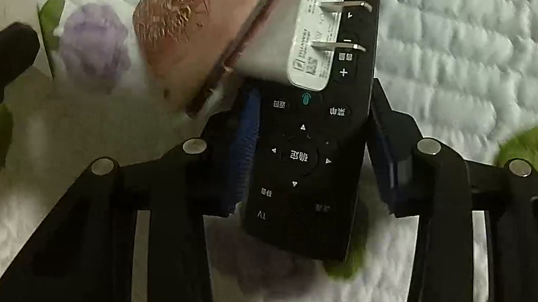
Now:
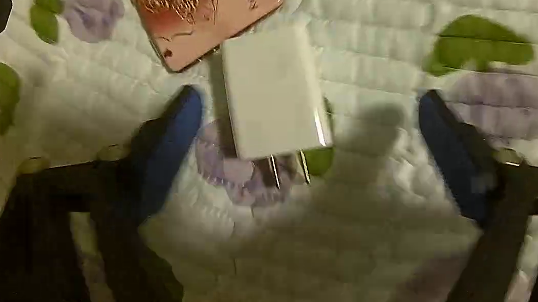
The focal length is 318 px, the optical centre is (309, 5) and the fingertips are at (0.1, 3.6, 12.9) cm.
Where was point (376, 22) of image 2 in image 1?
[434, 121]
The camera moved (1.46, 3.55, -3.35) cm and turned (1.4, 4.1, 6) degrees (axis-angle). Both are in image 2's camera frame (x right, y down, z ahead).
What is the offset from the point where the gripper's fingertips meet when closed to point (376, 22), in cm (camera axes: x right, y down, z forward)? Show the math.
In image 1: (434, 121)
Lens distortion: too large to triangulate
Depth by eye: about 14.7 cm
Right of the camera = (x - centre x) * depth / focal length = (376 - 309) * 14.7 / 318 = 3.1 cm
Down from the camera = (y - centre y) * depth / focal length = (22 - 5) * 14.7 / 318 = 0.8 cm
Offset = (right, down, depth) - fingertips = (3.1, 0.8, 14.7) - (0.1, 3.6, 12.9) = (3.0, -2.8, 1.8) cm
Would the fingertips close on that exact spot? no
